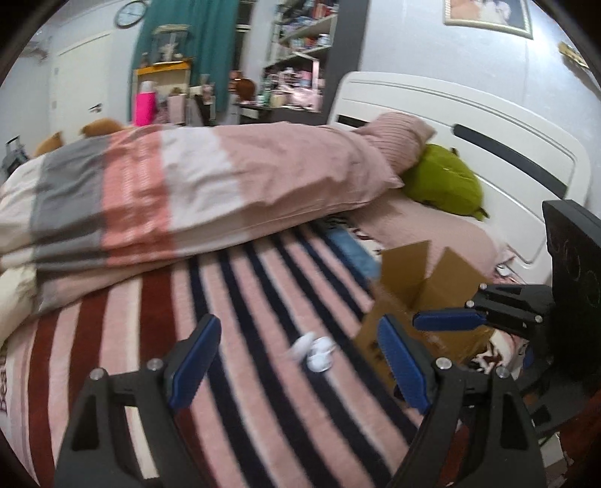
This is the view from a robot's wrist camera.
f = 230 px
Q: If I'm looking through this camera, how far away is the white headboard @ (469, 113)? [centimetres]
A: Approximately 60.0 centimetres.
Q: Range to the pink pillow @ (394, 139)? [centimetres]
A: 58.7 centimetres.
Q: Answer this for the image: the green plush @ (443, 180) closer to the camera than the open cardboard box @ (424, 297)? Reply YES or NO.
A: NO
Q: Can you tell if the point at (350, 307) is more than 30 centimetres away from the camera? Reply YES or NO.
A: YES
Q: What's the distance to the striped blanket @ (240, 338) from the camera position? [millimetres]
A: Around 348 millimetres.
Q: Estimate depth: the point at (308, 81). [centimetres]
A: The point at (308, 81) sits about 157.9 centimetres away.
